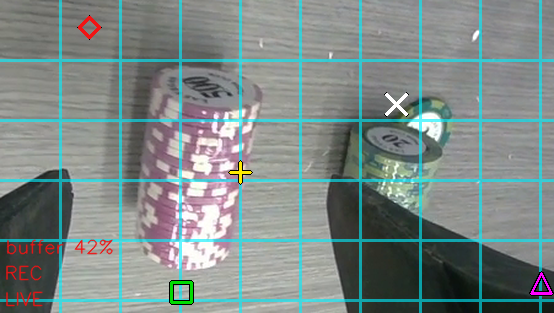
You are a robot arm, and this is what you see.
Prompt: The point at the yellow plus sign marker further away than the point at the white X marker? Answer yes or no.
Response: No

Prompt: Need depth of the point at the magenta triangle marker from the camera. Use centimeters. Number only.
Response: 7.9

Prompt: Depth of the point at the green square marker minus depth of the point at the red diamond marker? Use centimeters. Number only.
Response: 8.5

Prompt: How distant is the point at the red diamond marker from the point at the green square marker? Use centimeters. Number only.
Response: 14.2

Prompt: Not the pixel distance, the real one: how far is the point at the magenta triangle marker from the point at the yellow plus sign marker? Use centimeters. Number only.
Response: 12.2

